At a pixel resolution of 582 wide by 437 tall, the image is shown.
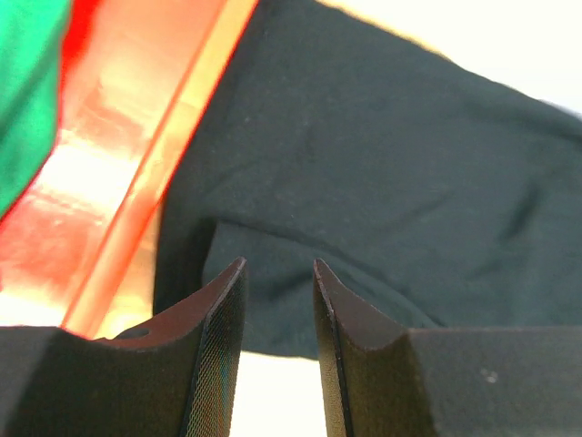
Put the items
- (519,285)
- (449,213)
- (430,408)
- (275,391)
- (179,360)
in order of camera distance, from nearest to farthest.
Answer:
(430,408), (179,360), (275,391), (449,213), (519,285)

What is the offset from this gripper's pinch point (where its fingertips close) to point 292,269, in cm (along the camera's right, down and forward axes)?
(0.6, 1.6, 11.7)

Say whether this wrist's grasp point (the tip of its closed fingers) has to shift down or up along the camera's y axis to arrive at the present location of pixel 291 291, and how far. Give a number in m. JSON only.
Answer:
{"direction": "down", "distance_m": 0.033}

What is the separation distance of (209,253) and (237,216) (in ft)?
0.10

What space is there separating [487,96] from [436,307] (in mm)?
193

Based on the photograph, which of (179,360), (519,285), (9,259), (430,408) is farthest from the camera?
(519,285)

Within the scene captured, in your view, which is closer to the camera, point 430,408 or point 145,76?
point 430,408

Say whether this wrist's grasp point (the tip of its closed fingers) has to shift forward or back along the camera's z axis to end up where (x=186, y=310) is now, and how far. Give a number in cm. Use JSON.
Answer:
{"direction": "back", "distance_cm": 5.7}

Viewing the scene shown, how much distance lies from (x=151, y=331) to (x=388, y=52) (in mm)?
278

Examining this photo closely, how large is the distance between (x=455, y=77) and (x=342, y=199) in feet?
0.49

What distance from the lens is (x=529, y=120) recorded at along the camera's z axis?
0.33 metres

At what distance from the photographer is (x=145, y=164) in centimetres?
22.2

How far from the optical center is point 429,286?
0.31m

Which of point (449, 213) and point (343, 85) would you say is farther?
point (449, 213)

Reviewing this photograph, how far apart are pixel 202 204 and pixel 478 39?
0.27m

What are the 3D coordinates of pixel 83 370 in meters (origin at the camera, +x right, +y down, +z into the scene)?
(-0.024, 0.017, 0.041)

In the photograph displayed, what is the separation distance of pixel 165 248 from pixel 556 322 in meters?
0.39

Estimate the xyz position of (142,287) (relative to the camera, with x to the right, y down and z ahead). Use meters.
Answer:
(-0.099, 0.042, 0.233)

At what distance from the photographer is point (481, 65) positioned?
12.11 inches

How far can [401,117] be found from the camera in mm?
287

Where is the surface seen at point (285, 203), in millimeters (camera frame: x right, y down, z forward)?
(-6, -14, 260)

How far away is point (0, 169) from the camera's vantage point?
195 mm

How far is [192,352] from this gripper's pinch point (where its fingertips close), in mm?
80

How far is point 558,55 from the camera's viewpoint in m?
0.31

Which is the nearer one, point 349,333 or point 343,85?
point 349,333

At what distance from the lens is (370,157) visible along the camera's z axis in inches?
11.03

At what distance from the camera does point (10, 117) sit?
0.629 feet
